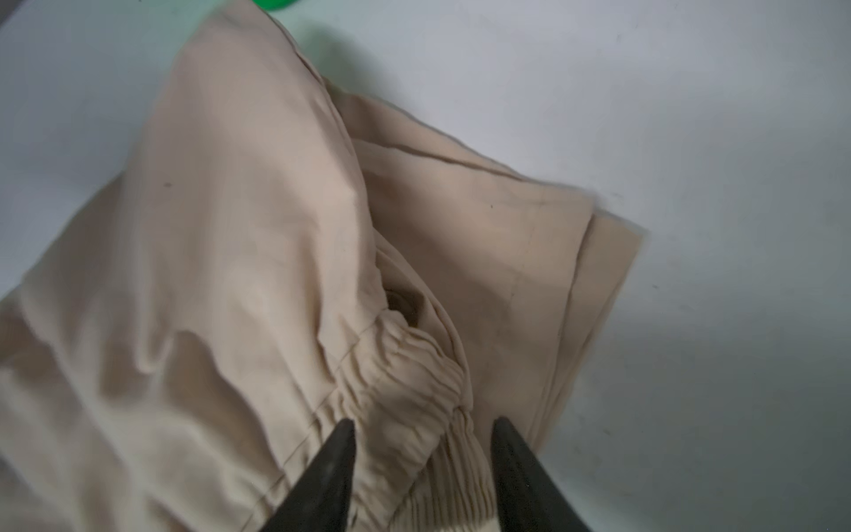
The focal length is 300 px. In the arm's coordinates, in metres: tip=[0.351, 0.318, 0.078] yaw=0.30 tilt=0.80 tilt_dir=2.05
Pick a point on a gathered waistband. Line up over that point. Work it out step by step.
Gathered waistband: pixel (415, 368)
Going straight down, the gripper lands at: (424, 427)
Gap right in the picture ≈ -0.003 m
Gap up in the picture ≈ 0.018 m
Picture right, in the arm's axes = (cos(yaw), sin(yaw)) = (cos(0.30), sin(0.30)) = (0.955, 0.296)
Picture up, in the arm's axes = (-sin(yaw), cos(yaw)) = (-0.296, 0.955)
Move = gap right · picture right + gap up · picture up = -0.003 · (0.955, 0.296) + 0.018 · (-0.296, 0.955) = (-0.008, 0.016) m
Goal = tip + move = (0.351, 0.318) + (-0.008, 0.016) = (0.343, 0.334) m
Distance to move = √((-0.008)² + 0.016²) = 0.018 m
Lined up before moving (within 0.02 m)? 0.018 < 0.02, so yes
